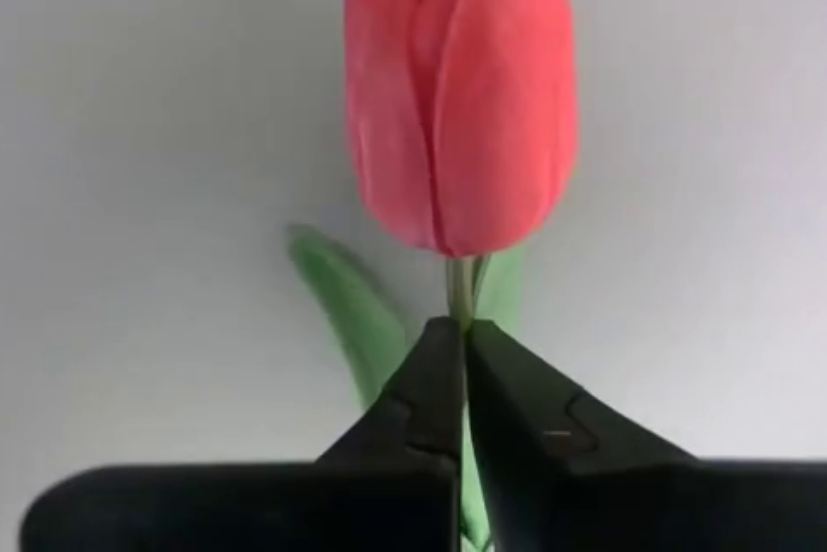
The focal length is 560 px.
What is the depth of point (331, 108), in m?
0.107
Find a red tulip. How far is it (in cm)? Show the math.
Location: (457, 94)
Edges: (346, 93), (573, 93)
Apparent size = 573 - 346 = 227 px
True size ≈ 3.7 cm
Depth = focal length × true size / apparent size = 560 × 3.7 / 227 = 9.1 cm
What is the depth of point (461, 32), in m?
0.083
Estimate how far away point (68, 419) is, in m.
0.126
